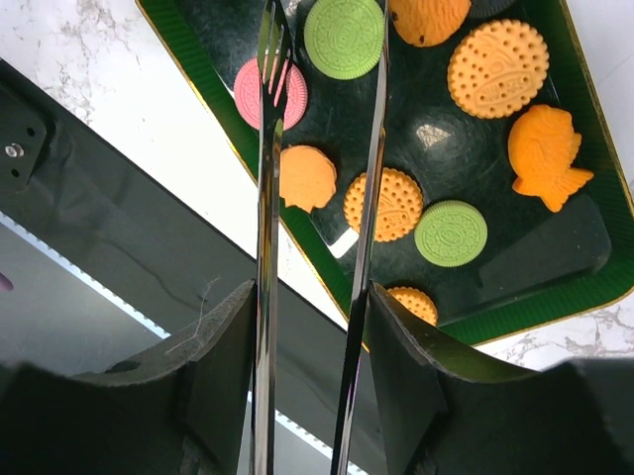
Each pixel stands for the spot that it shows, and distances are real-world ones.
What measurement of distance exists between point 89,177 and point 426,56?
24.9cm

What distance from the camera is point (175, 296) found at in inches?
12.64

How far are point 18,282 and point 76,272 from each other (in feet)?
0.228

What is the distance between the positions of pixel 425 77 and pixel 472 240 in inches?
4.05

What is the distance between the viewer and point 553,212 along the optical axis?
0.235m

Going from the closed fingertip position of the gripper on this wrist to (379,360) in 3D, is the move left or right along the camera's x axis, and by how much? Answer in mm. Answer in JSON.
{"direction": "right", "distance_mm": 21}

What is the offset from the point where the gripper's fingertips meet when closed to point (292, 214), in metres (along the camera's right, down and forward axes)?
(-0.013, -0.037, 0.108)

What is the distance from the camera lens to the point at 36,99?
0.889 feet

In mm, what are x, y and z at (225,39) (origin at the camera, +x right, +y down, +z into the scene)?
(-53, -118, 228)

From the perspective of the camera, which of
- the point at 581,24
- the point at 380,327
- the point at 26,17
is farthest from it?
the point at 26,17

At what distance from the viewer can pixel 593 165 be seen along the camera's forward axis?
213 mm

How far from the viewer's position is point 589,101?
0.190 metres

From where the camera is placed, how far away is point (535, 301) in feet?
0.847

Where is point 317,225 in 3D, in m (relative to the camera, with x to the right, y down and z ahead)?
(0.002, -0.009, 0.270)

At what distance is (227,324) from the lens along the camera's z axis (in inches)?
3.96

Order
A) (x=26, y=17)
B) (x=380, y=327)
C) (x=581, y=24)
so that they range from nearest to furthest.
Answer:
(x=380, y=327) → (x=581, y=24) → (x=26, y=17)

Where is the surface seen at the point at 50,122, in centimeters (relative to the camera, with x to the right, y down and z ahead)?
(-18.9, -8.3, 27.3)

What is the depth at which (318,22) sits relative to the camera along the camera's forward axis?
20.7cm

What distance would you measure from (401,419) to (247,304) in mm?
57

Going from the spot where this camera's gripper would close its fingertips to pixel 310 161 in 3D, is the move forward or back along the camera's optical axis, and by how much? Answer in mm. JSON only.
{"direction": "forward", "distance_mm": 85}

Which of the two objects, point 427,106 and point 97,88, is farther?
point 97,88

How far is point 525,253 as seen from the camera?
250 mm

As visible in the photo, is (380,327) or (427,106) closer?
(380,327)

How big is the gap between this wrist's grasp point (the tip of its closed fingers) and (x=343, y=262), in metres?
0.133

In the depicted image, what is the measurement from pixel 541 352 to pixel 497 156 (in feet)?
0.514

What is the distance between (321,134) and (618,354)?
261 mm

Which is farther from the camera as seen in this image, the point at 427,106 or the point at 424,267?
the point at 424,267
